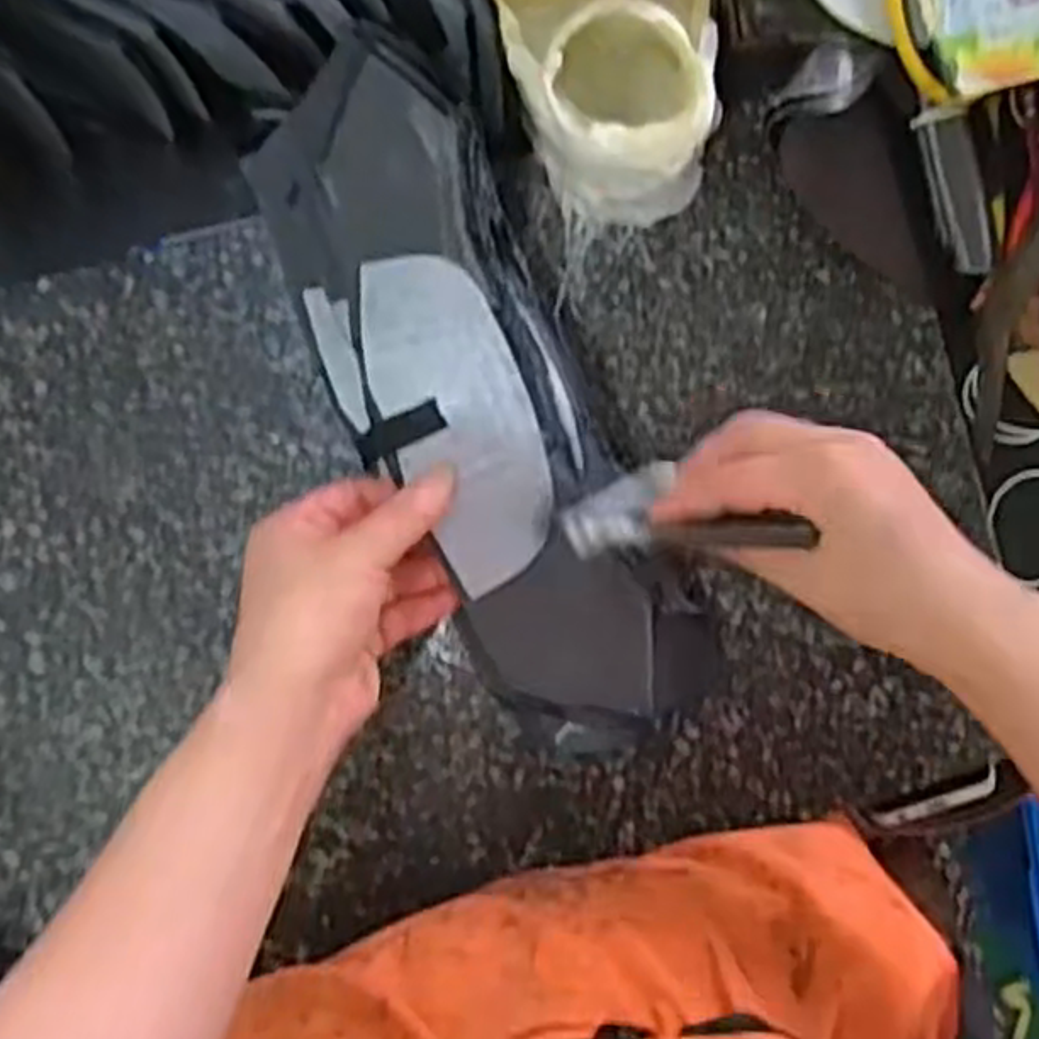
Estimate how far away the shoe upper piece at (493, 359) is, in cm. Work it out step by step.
Edge pixels: (320, 77), (634, 742)
Physical size ≈ 32.5 cm
Size in the image = √((634 - 320)² + (742 - 77)²) = 735 px
Focal length ≈ 1150 px
Depth = focal length × physical size / size in the image = 1150 × 32.5 / 735 = 50.9 cm
